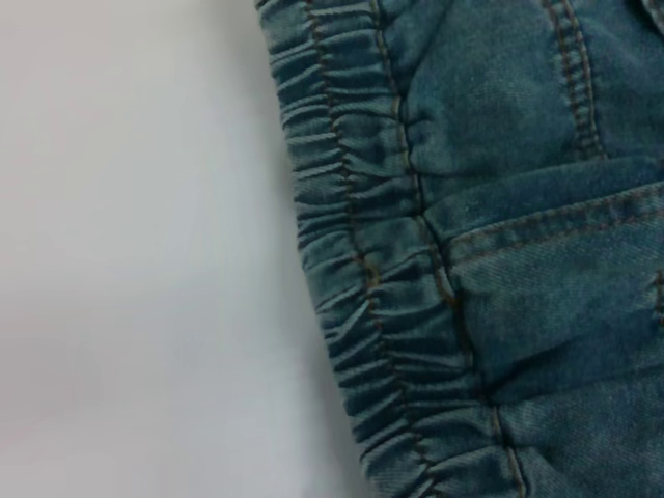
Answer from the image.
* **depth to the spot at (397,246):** 186 millimeters
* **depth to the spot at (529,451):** 176 millimeters
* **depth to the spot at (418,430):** 181 millimeters
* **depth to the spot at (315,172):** 204 millimeters
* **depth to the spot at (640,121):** 203 millimeters
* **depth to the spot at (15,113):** 229 millimeters
